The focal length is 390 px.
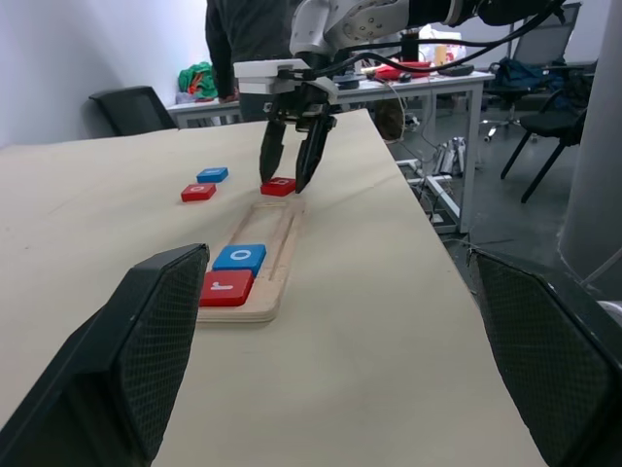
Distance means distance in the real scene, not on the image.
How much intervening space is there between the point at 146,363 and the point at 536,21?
1.291 feet

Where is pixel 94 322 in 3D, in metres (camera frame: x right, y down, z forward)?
(-0.035, 0.014, 0.063)

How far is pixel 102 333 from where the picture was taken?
61mm

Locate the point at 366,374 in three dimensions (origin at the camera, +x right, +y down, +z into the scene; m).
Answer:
(0.024, 0.058, 0.160)

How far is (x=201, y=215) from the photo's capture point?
0.349 meters

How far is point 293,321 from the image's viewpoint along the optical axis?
202 millimetres

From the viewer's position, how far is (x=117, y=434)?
2.39 inches

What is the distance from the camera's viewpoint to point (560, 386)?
0.065 m

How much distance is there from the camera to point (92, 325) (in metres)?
0.062

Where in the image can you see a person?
(244, 40)

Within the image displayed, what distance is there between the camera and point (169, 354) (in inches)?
2.94

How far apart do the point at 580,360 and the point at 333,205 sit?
0.908 ft

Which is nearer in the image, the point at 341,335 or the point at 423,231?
the point at 341,335

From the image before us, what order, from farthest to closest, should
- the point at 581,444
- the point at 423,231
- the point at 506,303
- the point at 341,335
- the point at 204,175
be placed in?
the point at 204,175 → the point at 423,231 → the point at 341,335 → the point at 506,303 → the point at 581,444

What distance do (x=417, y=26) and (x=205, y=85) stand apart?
1.346 metres

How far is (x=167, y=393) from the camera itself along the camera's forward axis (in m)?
0.074

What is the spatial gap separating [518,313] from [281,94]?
316 millimetres

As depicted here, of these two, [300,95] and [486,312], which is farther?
[300,95]
